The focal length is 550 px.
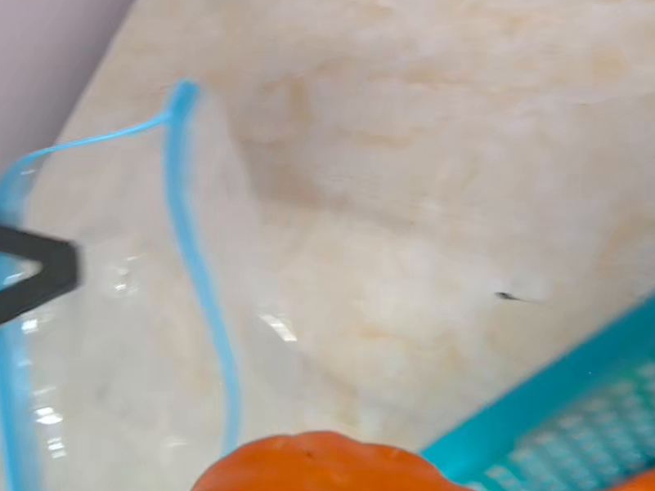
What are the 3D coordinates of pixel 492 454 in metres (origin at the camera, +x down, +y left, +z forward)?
(0.068, -0.058, 0.187)

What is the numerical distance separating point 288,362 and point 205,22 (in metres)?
0.36

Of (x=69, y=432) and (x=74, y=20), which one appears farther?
(x=74, y=20)

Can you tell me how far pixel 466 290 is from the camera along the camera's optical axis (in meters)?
0.32

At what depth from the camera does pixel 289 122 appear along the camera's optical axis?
0.45m

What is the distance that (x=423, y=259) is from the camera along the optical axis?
0.34 meters

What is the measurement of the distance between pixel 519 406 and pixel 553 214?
154 mm

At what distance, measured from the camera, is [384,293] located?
0.35 m

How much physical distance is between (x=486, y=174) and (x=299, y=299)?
14.7 cm

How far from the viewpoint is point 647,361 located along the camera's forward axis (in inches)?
7.02

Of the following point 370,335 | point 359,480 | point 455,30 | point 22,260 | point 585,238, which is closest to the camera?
point 359,480

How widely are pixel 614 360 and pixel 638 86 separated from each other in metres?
0.20

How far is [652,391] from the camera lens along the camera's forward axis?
19.2 cm

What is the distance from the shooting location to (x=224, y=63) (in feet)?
1.73

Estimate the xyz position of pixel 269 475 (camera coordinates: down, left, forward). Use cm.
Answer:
(3.3, 0.9, 8.5)

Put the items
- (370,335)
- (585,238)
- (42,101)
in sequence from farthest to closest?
(42,101)
(370,335)
(585,238)

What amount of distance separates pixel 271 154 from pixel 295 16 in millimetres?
135

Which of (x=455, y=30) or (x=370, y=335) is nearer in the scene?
(x=370, y=335)

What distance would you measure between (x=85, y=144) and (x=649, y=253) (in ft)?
1.76

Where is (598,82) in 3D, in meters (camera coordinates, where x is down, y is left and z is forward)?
(-0.093, -0.165, 0.325)

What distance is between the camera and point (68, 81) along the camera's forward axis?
2.272ft

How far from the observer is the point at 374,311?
0.35m

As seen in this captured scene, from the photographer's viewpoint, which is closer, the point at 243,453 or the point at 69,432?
the point at 243,453
